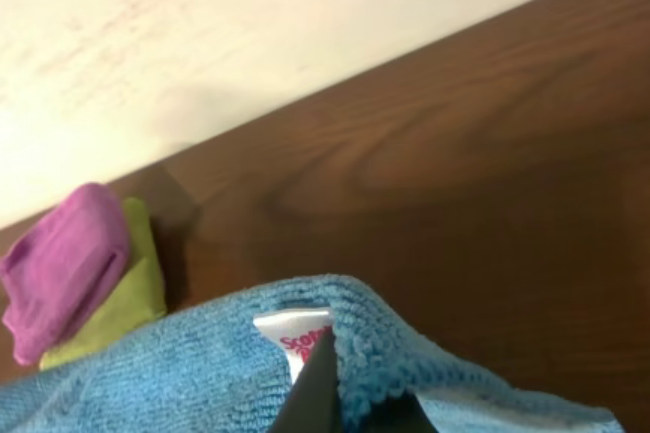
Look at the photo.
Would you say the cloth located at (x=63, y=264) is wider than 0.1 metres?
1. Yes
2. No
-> 1
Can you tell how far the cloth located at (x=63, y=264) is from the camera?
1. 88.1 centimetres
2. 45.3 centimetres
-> 2
